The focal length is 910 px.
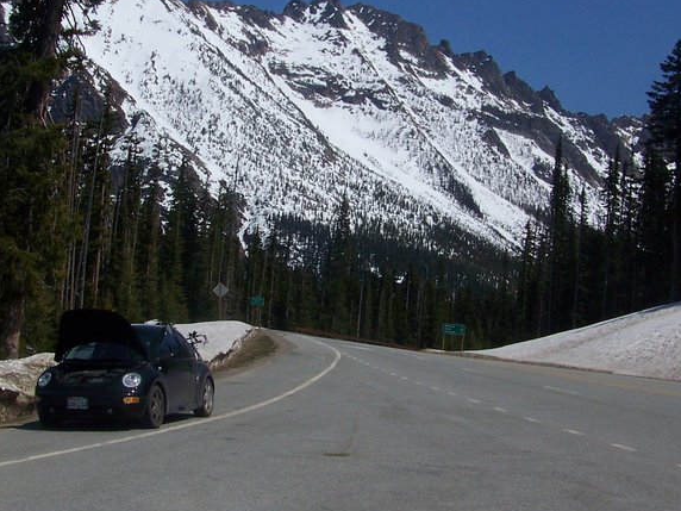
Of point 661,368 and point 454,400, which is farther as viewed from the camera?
point 661,368

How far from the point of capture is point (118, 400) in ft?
42.3

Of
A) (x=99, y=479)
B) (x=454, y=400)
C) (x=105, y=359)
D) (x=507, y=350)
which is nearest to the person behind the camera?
(x=99, y=479)

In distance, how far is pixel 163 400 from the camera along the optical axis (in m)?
13.7

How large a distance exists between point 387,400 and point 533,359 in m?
33.3

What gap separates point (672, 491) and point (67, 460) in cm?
635

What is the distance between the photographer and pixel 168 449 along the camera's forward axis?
36.5ft

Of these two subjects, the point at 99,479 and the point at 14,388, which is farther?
the point at 14,388

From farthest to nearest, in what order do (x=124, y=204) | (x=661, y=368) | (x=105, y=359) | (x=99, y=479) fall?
1. (x=124, y=204)
2. (x=661, y=368)
3. (x=105, y=359)
4. (x=99, y=479)

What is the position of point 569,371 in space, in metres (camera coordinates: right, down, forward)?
(9.91, 4.99, 40.18)

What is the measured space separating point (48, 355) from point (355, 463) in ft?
36.6

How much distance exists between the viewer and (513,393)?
2290 centimetres

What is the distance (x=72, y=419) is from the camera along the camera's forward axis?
13.3 metres

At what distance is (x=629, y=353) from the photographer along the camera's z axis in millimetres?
43386

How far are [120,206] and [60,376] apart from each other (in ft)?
214

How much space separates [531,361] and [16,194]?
3421cm

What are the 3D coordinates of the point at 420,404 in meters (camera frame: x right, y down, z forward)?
(1.62, 3.02, 18.75)

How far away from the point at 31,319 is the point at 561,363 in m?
26.1

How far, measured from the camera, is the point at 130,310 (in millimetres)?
71616

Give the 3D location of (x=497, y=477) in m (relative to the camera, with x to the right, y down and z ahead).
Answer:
(1.63, 2.31, 9.69)

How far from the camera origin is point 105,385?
13.0 meters

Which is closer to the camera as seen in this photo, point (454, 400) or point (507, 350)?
point (454, 400)

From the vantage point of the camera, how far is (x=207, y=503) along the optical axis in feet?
25.7
